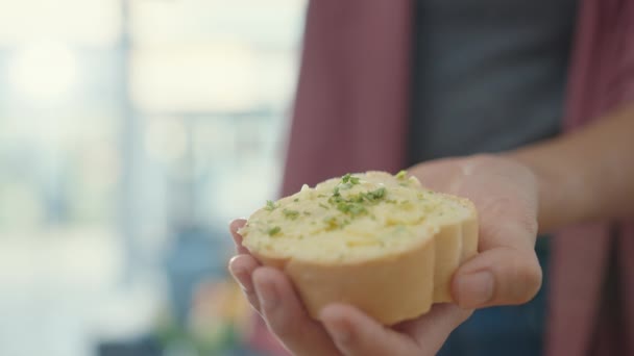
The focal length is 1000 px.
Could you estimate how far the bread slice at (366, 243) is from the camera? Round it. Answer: Depth: 15 in.
